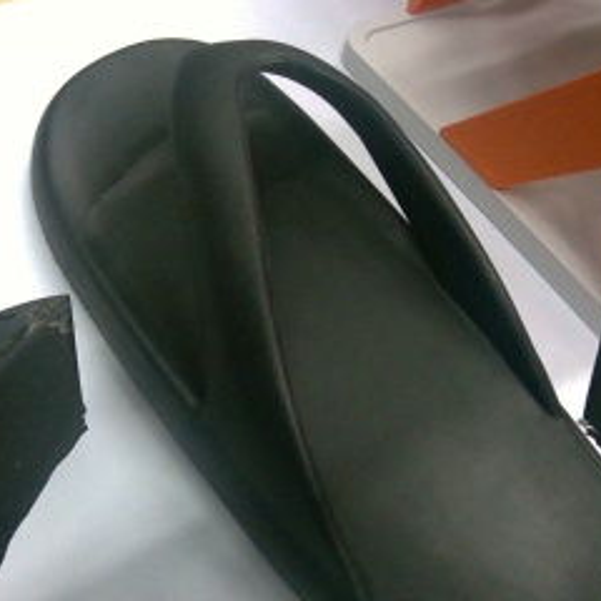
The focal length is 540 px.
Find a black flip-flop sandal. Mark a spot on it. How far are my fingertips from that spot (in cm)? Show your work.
Where the fingertips would meet: at (332, 331), depth: about 11.2 cm
Black flip-flop sandal: at (304, 311), depth: about 17.6 cm
Forward = object depth - fingertip depth = 17.6 - 11.2 = 6.4 cm
Right of the fingertips: about -0.3 cm
Down from the fingertips: about -0.3 cm
Distance = sqrt(forward^2 + right^2 + down^2) = sqrt(6.4^2 + (-0.3)^2 + (-0.3)^2) = 6.4 cm
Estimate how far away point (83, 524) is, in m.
0.156
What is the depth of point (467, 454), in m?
0.154
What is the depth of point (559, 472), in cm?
15.4
